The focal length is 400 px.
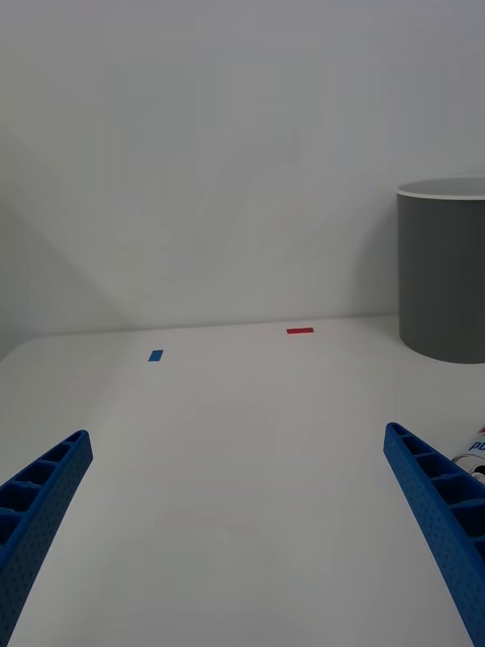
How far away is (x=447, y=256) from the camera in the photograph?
49.8 cm

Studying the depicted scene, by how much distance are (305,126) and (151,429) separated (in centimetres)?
48.2

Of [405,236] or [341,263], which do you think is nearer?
[405,236]

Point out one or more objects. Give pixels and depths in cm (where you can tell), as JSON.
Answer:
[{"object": "can", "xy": [475, 445]}, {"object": "gray bin", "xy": [445, 274], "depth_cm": 51.0}]

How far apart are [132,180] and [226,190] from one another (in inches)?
5.95

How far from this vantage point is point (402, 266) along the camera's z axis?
0.574 metres

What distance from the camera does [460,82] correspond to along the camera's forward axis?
22.02 inches

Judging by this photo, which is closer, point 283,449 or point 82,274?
point 283,449

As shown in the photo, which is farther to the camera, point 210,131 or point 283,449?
point 210,131

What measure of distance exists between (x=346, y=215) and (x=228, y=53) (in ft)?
0.960

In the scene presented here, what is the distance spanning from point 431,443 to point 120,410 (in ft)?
1.226

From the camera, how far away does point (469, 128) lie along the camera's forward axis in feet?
1.918

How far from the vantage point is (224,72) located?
562 millimetres

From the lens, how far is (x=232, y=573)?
0.303 metres

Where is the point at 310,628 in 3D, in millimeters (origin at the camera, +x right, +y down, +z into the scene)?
(47, 203, 264)

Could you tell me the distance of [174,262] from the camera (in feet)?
2.272

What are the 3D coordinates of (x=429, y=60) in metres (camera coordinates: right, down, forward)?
(0.263, -0.370, 0.549)

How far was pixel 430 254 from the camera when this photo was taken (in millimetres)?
512
